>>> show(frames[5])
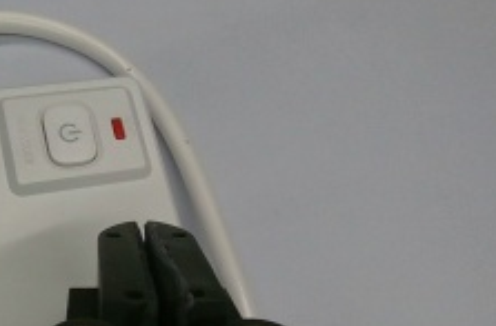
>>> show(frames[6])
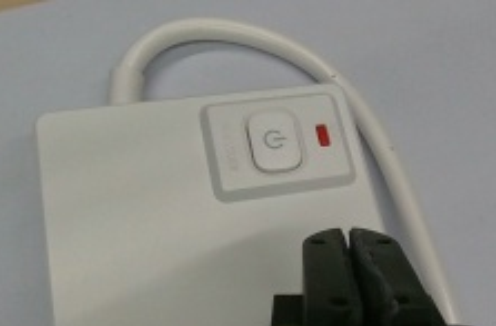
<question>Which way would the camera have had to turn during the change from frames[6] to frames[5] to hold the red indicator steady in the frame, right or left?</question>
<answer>left</answer>
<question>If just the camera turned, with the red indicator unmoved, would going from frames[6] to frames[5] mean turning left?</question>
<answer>no</answer>
